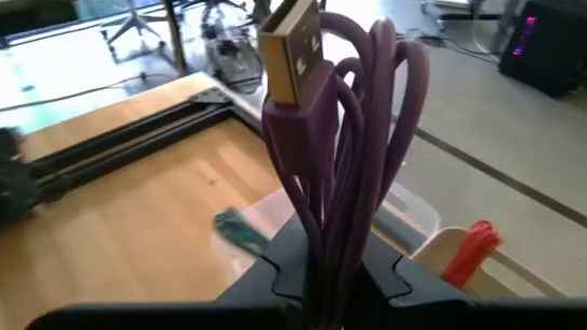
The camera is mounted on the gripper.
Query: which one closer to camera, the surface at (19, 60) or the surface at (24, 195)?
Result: the surface at (24, 195)
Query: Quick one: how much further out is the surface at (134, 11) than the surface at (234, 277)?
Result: 241 cm
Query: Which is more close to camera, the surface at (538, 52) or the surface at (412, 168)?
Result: the surface at (412, 168)
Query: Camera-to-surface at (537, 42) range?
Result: 221 cm
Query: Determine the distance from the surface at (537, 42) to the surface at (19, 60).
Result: 369 cm
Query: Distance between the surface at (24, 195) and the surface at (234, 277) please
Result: 30 cm
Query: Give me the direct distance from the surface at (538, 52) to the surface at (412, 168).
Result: 131 cm
